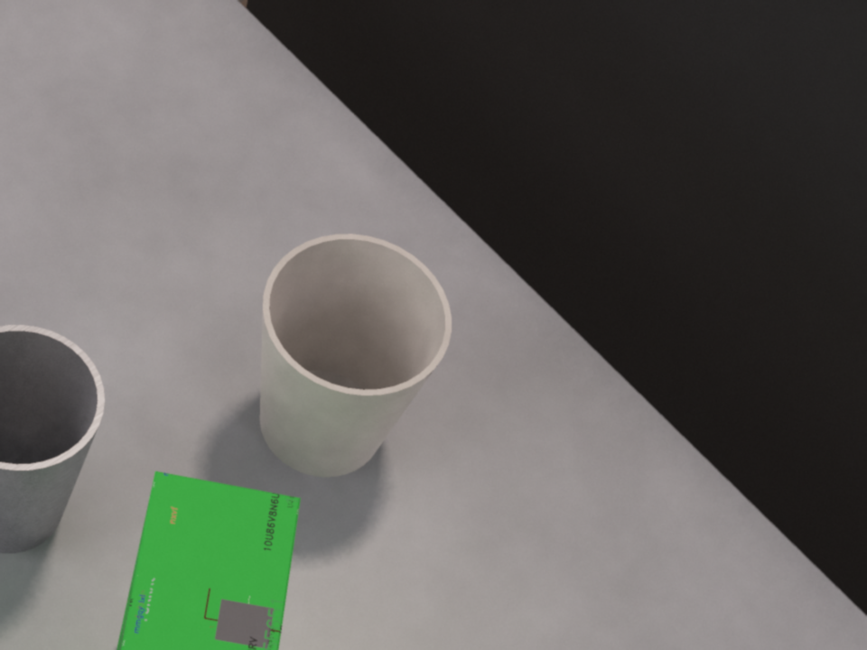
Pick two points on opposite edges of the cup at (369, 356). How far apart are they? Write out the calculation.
Physical size: about 8.3 cm
Edge pixels: (262, 353), (441, 358)
Size in pixels = sqrt((441 - 262)^2 + (358 - 353)^2) = 179 px
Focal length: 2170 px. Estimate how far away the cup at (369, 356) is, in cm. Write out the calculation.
Distance = focal length * physical size / size in pixels = 2170 * 8.3 / 179 = 100.6 cm
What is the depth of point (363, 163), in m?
1.18
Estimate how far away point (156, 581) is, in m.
0.83
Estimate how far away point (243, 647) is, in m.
0.83
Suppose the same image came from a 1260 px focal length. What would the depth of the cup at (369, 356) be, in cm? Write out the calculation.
Distance = focal length * physical size / size in pixels = 1260 * 8.3 / 179 = 58.4 cm
